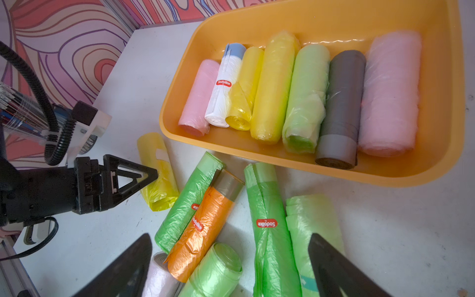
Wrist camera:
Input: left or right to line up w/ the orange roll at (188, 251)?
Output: left
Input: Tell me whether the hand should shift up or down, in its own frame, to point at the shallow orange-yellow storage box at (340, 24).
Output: up
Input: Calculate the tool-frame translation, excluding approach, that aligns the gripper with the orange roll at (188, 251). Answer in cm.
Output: left by 5.6 centimetres and down by 13.0 centimetres
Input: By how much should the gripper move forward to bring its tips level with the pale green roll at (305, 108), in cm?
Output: around 14.8 centimetres
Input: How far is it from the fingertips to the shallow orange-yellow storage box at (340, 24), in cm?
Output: around 33.4 centimetres
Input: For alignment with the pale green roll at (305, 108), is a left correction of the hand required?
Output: no
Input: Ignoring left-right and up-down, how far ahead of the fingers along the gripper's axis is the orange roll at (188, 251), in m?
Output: around 0.082 metres
